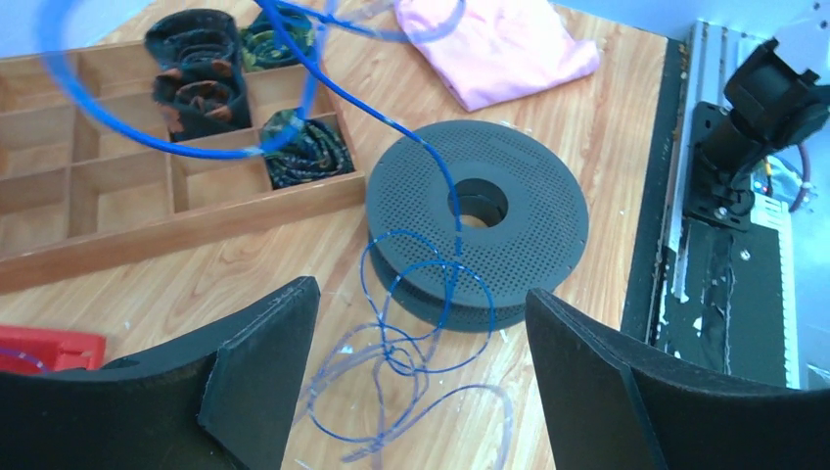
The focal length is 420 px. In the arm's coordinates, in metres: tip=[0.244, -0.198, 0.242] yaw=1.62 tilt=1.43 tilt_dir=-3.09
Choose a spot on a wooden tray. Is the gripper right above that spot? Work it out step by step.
Wooden tray: at (111, 203)
Going straight down, the gripper lands at: (412, 411)
Offset right in the picture ≈ -0.309 m
Offset up in the picture ≈ 0.182 m
Picture right, in the arm's axes = (cos(yaw), sin(yaw)) = (cos(1.62), sin(1.62)) = (-0.049, 0.999)
Picture up, in the arm's axes = (-sin(yaw), cos(yaw)) = (-0.999, -0.049)
Move = offset right · picture right + offset up · picture up = -0.309 · (-0.049, 0.999) + 0.182 · (-0.999, -0.049) = (-0.167, -0.318) m
Goal = tip + move = (0.244, -0.198) + (-0.167, -0.318) = (0.077, -0.516) m
Distance to move = √((-0.167)² + (-0.318)²) = 0.359 m
Lined up (within 0.02 m)? 0.359 ≥ 0.02, so no
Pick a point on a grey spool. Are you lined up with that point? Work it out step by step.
Grey spool: at (517, 186)
Going straight down, the gripper lands at: (412, 411)
Offset right in the picture ≈ 0.089 m
Offset up in the picture ≈ 0.186 m
Picture right, in the arm's axes = (cos(yaw), sin(yaw)) = (cos(1.62), sin(1.62)) = (-0.049, 0.999)
Picture up, in the arm's axes = (-sin(yaw), cos(yaw)) = (-0.999, -0.049)
Move = offset right · picture right + offset up · picture up = 0.089 · (-0.049, 0.999) + 0.186 · (-0.999, -0.049) = (-0.190, 0.080) m
Goal = tip + move = (0.244, -0.198) + (-0.190, 0.080) = (0.054, -0.118) m
Distance to move = √((-0.190)² + 0.080²) = 0.206 m
Lined up (within 0.02 m)? 0.206 ≥ 0.02, so no
